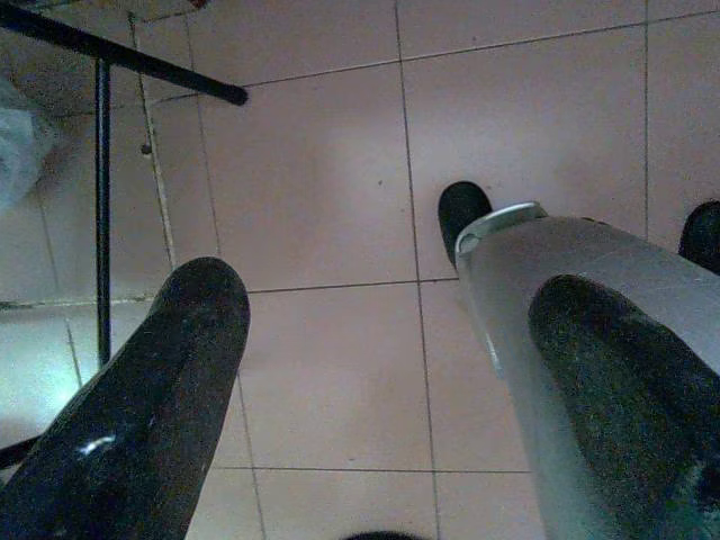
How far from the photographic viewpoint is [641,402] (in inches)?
2.62

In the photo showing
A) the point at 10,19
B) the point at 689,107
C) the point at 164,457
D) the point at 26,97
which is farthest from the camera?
the point at 26,97

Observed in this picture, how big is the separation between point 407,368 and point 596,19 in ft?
1.667

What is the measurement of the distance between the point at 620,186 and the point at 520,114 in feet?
0.504

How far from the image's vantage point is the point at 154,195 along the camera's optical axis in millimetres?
670

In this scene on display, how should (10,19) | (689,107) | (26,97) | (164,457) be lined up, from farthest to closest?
(26,97), (689,107), (10,19), (164,457)

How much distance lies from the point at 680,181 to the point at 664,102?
0.316ft

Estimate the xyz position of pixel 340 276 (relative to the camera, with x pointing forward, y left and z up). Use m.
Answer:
(0.652, 0.034, -0.008)

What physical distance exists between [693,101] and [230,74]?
58.6 cm

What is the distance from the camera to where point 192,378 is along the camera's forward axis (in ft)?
0.226

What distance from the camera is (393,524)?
71.2cm

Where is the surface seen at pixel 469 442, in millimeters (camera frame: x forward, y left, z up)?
(665, -155, -254)

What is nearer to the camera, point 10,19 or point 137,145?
point 10,19

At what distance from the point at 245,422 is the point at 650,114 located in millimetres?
718

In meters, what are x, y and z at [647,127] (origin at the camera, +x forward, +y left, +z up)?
(0.543, -0.343, 0.173)

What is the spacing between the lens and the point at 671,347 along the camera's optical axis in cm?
7.0

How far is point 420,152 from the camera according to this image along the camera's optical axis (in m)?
0.599

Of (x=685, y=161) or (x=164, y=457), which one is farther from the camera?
(x=685, y=161)

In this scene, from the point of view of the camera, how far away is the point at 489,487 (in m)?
0.672

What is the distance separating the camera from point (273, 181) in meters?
0.640

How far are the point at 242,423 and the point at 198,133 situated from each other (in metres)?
0.456

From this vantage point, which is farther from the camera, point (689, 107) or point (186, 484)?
point (689, 107)

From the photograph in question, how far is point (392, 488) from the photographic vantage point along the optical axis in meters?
0.703
